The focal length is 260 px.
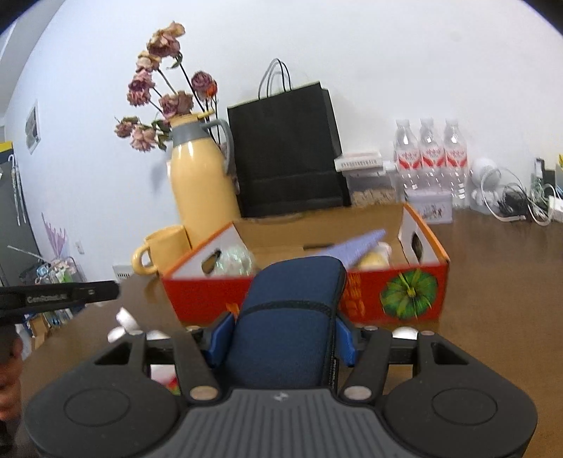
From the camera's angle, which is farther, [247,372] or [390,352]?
[247,372]

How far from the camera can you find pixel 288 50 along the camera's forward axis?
1.783 ft

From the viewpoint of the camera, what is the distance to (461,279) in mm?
289

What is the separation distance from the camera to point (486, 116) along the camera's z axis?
1.439 ft

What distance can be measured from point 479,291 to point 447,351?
26.5 centimetres

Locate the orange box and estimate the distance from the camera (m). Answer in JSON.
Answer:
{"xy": [387, 296], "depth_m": 0.237}

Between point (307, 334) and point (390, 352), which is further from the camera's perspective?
point (307, 334)

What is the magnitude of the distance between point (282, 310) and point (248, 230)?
0.387 meters

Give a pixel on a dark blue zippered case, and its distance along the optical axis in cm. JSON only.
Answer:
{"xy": [292, 317], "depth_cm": 12.1}

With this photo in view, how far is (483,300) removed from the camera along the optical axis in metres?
0.238

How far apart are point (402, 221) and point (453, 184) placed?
0.251 m

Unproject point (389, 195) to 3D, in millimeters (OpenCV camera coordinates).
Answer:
(225, -124, 509)

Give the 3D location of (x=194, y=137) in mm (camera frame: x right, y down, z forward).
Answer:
(-188, -249, 499)

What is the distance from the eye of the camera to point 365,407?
0.050 meters

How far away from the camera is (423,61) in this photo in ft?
1.453

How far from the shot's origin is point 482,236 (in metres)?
0.384

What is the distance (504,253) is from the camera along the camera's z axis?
0.311 m

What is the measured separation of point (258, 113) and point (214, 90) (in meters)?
0.135

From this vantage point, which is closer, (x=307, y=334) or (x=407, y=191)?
(x=307, y=334)
